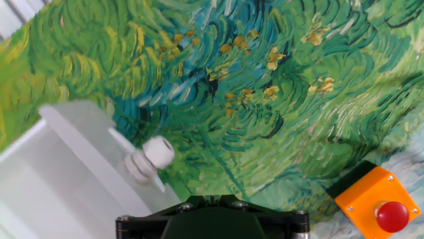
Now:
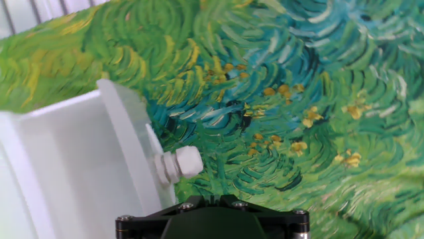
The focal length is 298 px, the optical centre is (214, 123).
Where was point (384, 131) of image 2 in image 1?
[349, 46]
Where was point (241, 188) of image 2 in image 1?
[230, 148]
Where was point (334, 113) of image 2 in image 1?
[295, 46]
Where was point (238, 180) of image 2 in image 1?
[225, 142]
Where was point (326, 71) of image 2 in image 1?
[274, 7]
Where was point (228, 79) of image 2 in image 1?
[182, 50]
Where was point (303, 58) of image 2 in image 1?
[248, 2]
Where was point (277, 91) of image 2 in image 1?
[233, 45]
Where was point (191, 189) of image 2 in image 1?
[185, 166]
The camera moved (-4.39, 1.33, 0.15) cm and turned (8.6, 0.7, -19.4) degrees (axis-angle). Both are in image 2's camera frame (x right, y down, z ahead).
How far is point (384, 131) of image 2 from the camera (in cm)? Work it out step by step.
Match in image 1: (349, 46)
Lens distortion: small
With the camera's turn undone = (349, 46) rotated by (-8.6, -0.7, 19.4) degrees = (353, 139)
Disparity in x = 353 - 384 = -31 px
Pixels from centre = 353 - 214 = 139 px
Depth = (focal length · move right - pixels from centre · move ahead) / disparity = (298 · (-4.39) - 139 · 0.15) / (-31) = (-1308.22 - 20.85) / (-31) = -1329.07 / (-31) = 42.9 cm
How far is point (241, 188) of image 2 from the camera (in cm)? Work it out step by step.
Match in image 1: (230, 148)
Lens distortion: small
With the camera's turn undone = (230, 148) rotated by (-8.6, -0.7, 19.4) degrees = (210, 197)
Disparity in x = 210 - 241 = -31 px
Pixels from centre = 210 - 214 = -4 px
Depth = (focal length · move right - pixels from centre · move ahead) / disparity = (298 · (-4.39) - (-4) · 0.15) / (-31) = (-1308.22 - (-0.6)) / (-31) = -1307.62 / (-31) = 42.2 cm
